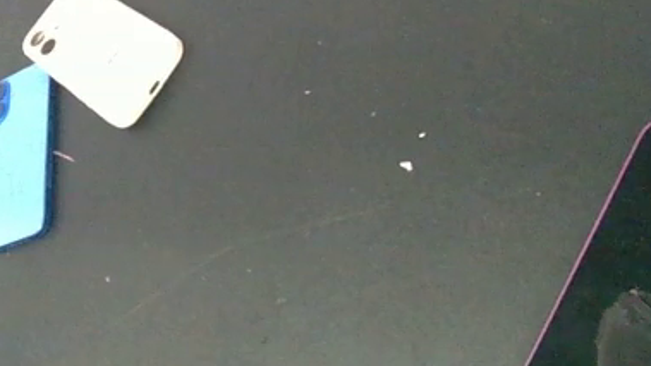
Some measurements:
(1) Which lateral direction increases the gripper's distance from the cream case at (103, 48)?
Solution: right
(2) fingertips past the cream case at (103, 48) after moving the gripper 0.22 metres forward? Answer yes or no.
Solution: no
